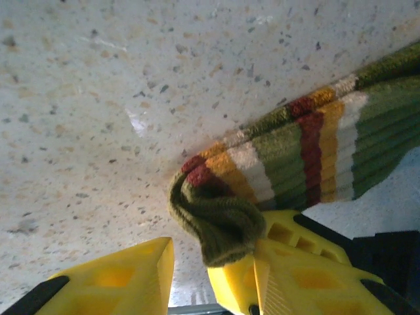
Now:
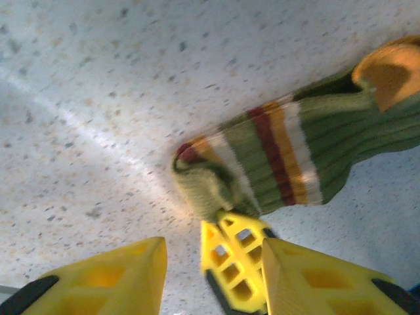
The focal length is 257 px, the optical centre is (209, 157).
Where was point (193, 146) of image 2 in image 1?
moved
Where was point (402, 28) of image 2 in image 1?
out of view
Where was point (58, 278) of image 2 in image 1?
on the gripper
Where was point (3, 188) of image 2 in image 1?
out of view
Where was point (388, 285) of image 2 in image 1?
on the gripper
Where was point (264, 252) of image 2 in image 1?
on the gripper
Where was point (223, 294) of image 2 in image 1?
moved
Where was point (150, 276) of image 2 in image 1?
on the gripper
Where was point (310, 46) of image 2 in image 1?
out of view
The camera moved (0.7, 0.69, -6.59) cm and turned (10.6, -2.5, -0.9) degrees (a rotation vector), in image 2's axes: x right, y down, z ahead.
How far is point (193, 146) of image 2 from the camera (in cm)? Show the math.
Same point in image 1: it moved, so can't triangulate
Depth by eye ≈ 14.7 cm
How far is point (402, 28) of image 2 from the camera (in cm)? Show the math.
Same point in image 1: out of view, so can't triangulate
Depth by eye ≈ 14.9 cm
